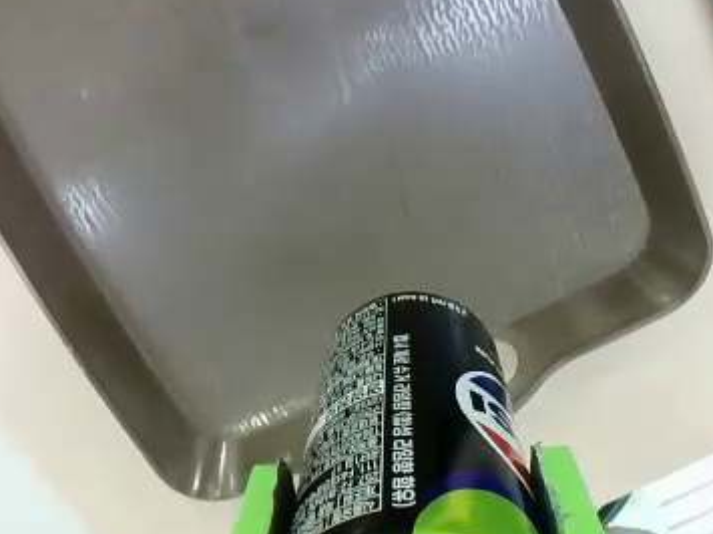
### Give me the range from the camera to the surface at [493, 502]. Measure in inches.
5.6 inches from the camera.

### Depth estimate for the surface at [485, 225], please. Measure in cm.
32.1 centimeters from the camera.

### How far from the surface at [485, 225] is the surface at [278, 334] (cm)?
About 11.1 centimeters.

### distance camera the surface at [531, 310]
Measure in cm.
Its depth is about 33.4 centimeters.

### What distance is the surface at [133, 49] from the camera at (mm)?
305 millimeters or so.

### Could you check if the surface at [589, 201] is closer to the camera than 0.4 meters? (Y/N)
Y.

